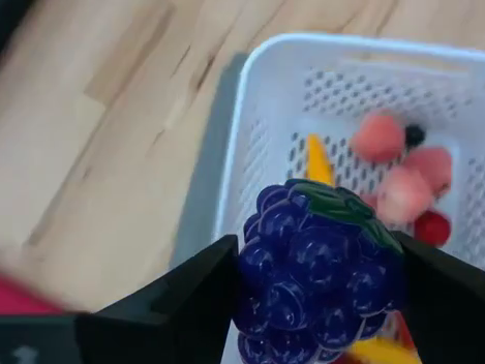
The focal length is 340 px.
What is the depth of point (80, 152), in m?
0.244
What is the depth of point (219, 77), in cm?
24.3
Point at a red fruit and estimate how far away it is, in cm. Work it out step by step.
Position in the image: (379, 139)
Opposite edges: (367, 161), (394, 117)
Apparent size = √((394 − 367)² + (161 − 117)²) = 52 px
True size ≈ 3.1 cm
Depth = focal length × true size / apparent size = 340 × 3.1 / 52 = 20.3 cm
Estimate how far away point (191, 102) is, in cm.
24.3
